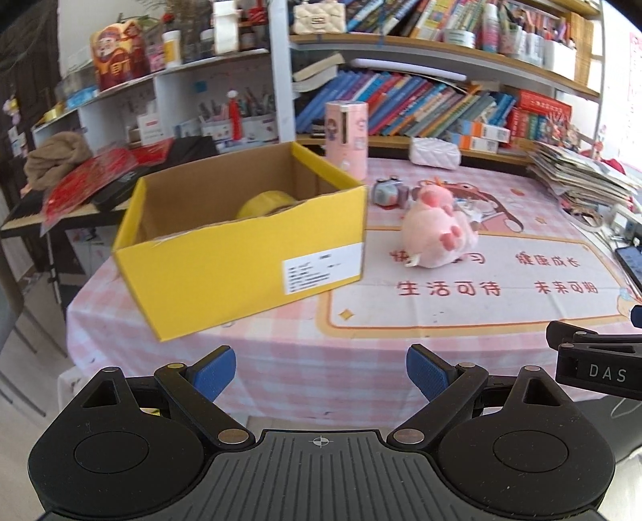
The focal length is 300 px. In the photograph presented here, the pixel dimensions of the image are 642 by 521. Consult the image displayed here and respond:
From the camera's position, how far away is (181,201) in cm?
40.0

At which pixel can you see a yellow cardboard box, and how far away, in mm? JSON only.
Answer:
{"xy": [240, 256], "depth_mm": 261}

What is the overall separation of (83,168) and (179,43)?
0.510 metres

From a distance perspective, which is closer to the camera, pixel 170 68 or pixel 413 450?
pixel 413 450

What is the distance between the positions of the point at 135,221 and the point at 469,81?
922 millimetres

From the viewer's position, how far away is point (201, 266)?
0.814 feet

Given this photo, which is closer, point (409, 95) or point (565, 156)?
point (565, 156)

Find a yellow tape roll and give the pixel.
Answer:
(266, 203)

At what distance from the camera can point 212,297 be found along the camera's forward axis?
0.273 metres

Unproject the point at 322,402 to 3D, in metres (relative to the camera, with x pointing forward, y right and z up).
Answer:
(0.336, -0.001, -0.150)

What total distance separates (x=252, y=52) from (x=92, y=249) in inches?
43.24

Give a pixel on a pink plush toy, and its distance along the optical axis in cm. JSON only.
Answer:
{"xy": [437, 235], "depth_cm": 31.4}

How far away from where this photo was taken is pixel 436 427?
6.1 centimetres

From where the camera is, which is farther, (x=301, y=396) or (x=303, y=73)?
(x=303, y=73)

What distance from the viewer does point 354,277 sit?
1.117ft

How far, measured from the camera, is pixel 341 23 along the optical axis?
52.0cm

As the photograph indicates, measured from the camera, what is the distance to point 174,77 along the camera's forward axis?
736 millimetres

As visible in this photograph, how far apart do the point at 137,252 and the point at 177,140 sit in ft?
2.318

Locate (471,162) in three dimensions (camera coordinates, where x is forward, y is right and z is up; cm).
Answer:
(70.9, 40.8, 31.3)

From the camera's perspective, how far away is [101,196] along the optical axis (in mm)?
531

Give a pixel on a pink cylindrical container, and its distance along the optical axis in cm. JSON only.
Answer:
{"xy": [346, 138], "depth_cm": 51.8}
